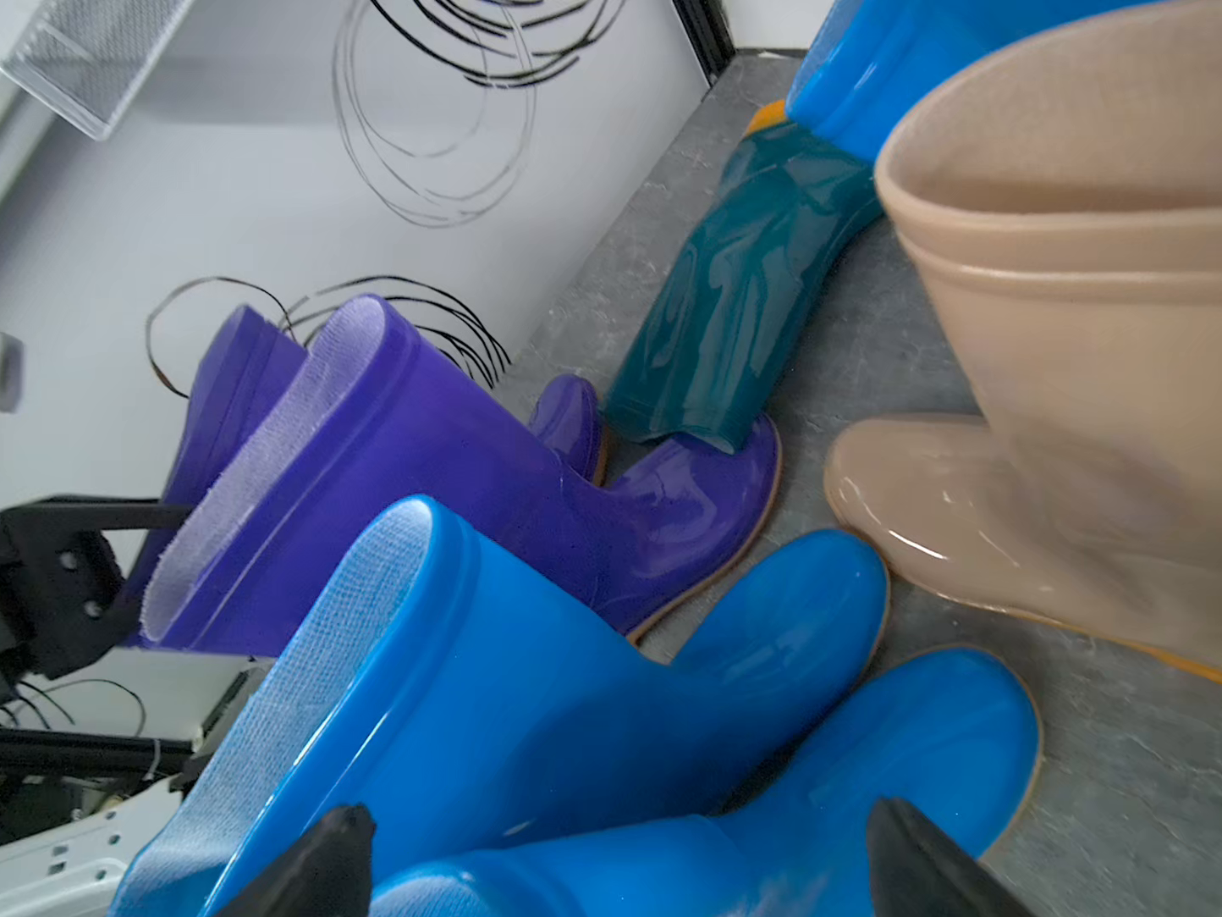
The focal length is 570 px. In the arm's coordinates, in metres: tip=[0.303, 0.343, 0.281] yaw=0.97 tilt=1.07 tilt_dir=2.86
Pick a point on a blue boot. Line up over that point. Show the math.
Blue boot: at (454, 704)
Where the gripper would land: (880, 850)
Offset right in the picture ≈ -0.071 m
Offset up in the picture ≈ 0.031 m
Picture right, in the arm's axes = (cos(yaw), sin(yaw)) = (cos(0.97), sin(0.97)) = (0.565, 0.825)
Picture up, in the arm's axes = (-sin(yaw), cos(yaw)) = (-0.825, 0.565)
Move = offset right × picture right + offset up × picture up = -0.071 × (0.565, 0.825) + 0.031 × (-0.825, 0.565) = (-0.066, -0.041) m
Goal = tip + move = (0.303, 0.343) + (-0.066, -0.041) = (0.237, 0.302) m
Length of the move = √((-0.066)² + (-0.041)²) = 0.078 m
Lined up before the move (within 0.02 m)? 0.078 ≥ 0.02, so no
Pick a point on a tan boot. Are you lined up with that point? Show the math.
Tan boot: at (1175, 396)
Where the gripper would land: (880, 850)
Offset right in the picture ≈ 0.106 m
Offset up in the picture ≈ 0.072 m
Picture right, in the arm's axes = (cos(yaw), sin(yaw)) = (cos(0.97), sin(0.97)) = (0.565, 0.825)
Picture up, in the arm's axes = (-sin(yaw), cos(yaw)) = (-0.825, 0.565)
Move = offset right × picture right + offset up × picture up = 0.106 × (0.565, 0.825) + 0.072 × (-0.825, 0.565) = (0.000, 0.128) m
Goal = tip + move = (0.303, 0.343) + (0.000, 0.128) = (0.303, 0.471) m
Length of the move = √(0.000² + 0.128²) = 0.128 m
Lined up (within 0.02 m)? 0.128 ≥ 0.02, so no
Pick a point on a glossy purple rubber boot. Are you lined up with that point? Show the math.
Glossy purple rubber boot: at (380, 428)
Where the gripper would land: (880, 850)
Offset right in the picture ≈ -0.119 m
Offset up in the picture ≈ 0.131 m
Picture right, in the arm's axes = (cos(yaw), sin(yaw)) = (cos(0.97), sin(0.97)) = (0.565, 0.825)
Picture up, in the arm's axes = (-sin(yaw), cos(yaw)) = (-0.825, 0.565)
Move = offset right × picture right + offset up × picture up = -0.119 × (0.565, 0.825) + 0.131 × (-0.825, 0.565) = (-0.175, -0.024) m
Goal = tip + move = (0.303, 0.343) + (-0.175, -0.024) = (0.128, 0.319) m
Length of the move = √((-0.175)² + (-0.024)²) = 0.177 m
Lined up (within 0.02 m)? 0.177 ≥ 0.02, so no
